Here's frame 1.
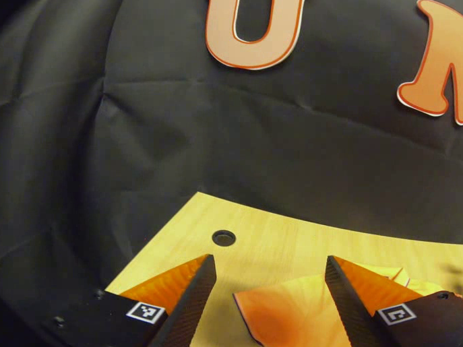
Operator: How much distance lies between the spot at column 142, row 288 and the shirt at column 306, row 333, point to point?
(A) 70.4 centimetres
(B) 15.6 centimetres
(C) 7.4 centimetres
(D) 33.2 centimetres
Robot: D
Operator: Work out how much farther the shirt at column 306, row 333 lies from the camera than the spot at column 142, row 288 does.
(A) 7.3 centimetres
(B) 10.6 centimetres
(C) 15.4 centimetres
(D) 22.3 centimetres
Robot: C
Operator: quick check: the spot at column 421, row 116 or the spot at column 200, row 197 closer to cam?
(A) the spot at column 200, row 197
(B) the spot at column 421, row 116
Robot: B
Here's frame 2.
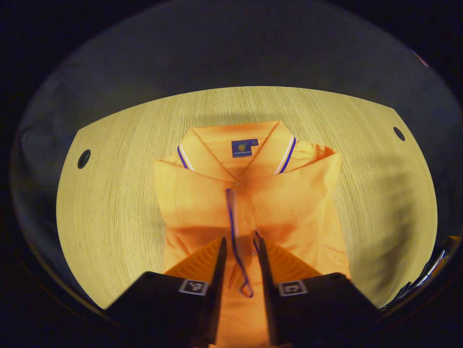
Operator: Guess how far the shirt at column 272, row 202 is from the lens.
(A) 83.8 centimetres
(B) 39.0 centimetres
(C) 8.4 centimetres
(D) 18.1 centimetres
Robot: D
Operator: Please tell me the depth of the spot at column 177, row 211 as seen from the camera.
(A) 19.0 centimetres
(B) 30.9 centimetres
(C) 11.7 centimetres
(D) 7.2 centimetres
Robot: A
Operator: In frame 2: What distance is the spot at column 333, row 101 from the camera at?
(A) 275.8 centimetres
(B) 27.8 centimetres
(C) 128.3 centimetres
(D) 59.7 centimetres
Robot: B
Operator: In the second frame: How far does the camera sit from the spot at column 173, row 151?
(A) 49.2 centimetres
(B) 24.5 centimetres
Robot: B
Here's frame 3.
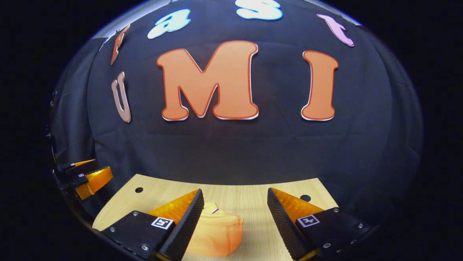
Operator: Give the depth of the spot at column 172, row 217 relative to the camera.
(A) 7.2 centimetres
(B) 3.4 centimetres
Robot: A
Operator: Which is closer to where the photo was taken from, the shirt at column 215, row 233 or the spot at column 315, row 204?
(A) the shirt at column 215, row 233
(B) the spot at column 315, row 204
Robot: A
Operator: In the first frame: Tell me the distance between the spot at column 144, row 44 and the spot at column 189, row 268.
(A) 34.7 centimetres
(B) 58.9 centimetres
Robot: B
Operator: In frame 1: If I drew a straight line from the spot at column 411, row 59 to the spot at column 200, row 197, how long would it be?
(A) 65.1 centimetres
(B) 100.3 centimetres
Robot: A
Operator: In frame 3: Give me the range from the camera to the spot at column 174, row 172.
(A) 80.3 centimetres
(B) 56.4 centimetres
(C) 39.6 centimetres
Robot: B
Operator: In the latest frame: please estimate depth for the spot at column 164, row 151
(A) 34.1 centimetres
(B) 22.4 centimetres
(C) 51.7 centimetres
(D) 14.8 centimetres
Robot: C
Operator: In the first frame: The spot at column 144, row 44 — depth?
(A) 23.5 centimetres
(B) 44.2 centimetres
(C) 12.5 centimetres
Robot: B
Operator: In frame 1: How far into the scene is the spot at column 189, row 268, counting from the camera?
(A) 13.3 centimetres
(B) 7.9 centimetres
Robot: A
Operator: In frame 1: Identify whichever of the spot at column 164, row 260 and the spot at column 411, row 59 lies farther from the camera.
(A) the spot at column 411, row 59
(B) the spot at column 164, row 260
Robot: B
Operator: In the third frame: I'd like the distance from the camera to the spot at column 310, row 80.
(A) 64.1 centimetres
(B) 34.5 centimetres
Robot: B
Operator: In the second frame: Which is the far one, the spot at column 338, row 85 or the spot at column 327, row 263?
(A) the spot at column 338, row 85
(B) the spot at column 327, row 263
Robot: A
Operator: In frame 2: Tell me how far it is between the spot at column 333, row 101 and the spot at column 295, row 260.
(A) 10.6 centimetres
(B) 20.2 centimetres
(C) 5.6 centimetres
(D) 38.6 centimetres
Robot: D
